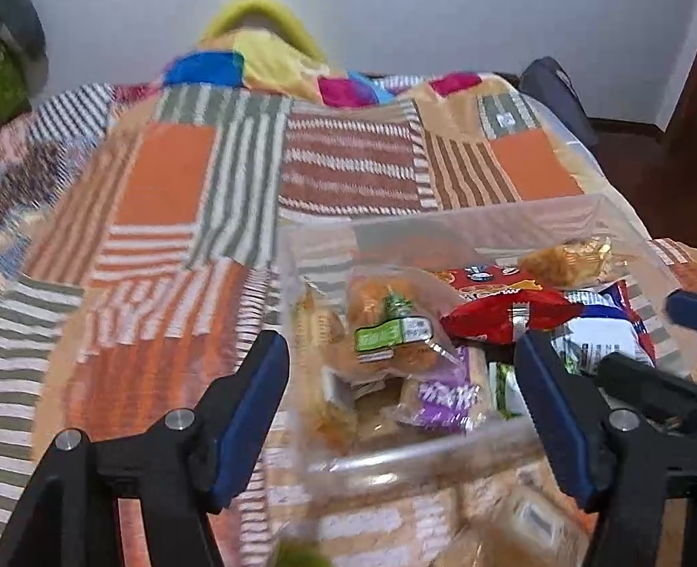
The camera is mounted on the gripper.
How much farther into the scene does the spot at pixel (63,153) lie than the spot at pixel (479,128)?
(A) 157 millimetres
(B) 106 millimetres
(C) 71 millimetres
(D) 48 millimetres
(B)
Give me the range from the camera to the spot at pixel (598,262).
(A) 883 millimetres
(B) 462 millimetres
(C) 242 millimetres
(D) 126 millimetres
(C)
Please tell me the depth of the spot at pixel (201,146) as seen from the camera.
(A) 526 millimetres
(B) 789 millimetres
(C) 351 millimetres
(A)
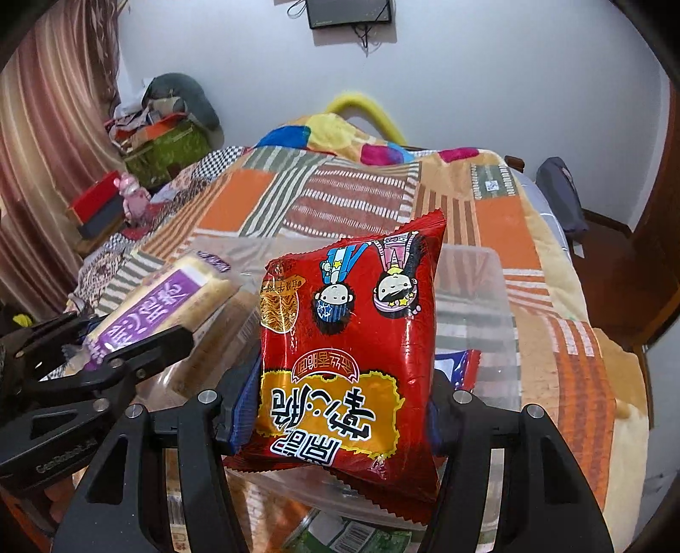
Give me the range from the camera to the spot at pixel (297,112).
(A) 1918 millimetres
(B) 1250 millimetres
(B)
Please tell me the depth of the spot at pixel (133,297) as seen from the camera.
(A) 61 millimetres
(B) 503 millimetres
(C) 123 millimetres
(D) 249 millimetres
(C)
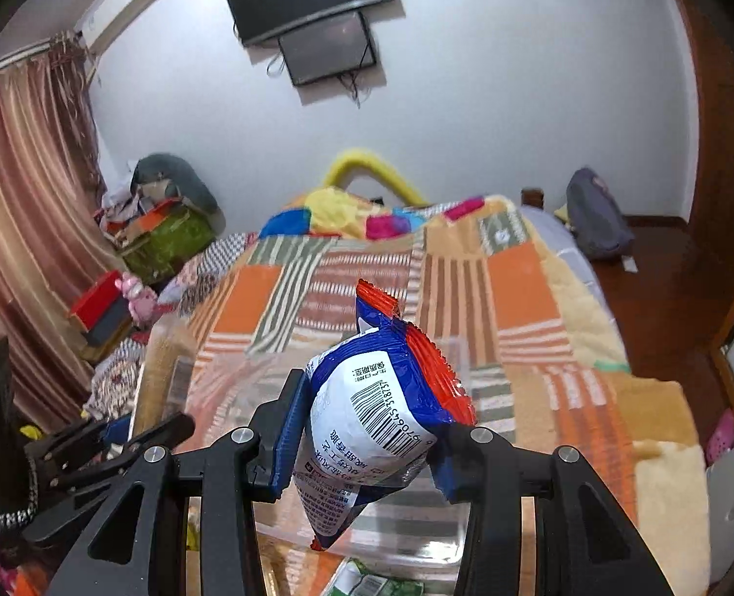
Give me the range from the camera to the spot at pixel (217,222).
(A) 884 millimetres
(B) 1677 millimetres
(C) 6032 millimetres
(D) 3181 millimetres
(B)
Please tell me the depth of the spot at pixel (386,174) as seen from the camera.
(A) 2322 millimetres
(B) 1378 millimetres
(B)
